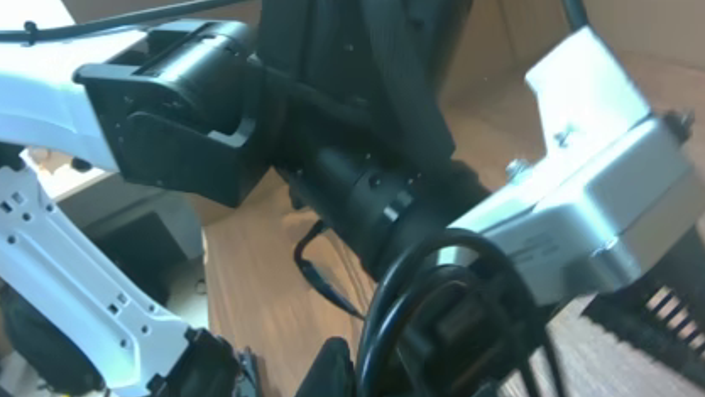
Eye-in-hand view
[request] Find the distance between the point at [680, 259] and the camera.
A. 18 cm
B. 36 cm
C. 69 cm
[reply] A.
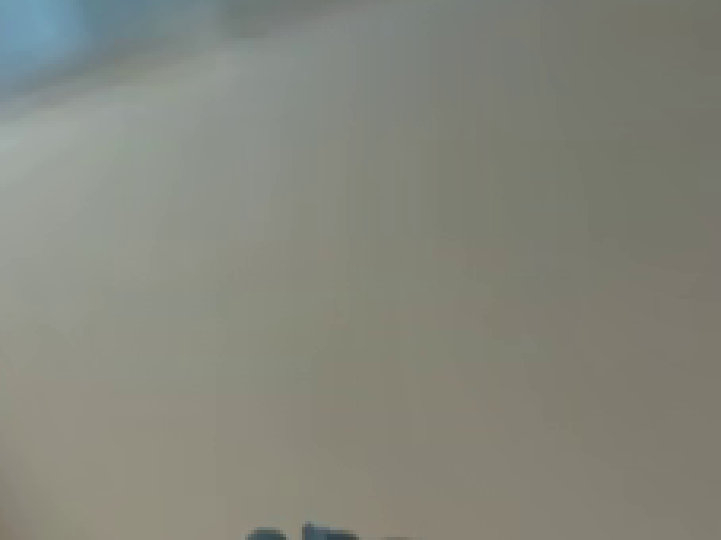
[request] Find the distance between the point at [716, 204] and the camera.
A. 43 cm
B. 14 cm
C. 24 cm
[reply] A.
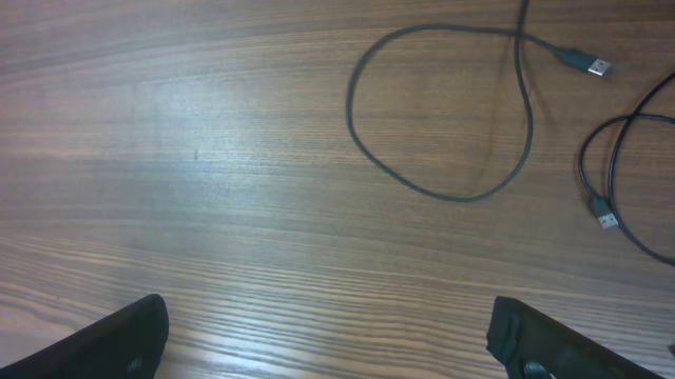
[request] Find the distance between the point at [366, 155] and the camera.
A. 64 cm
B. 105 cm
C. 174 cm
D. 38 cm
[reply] D.
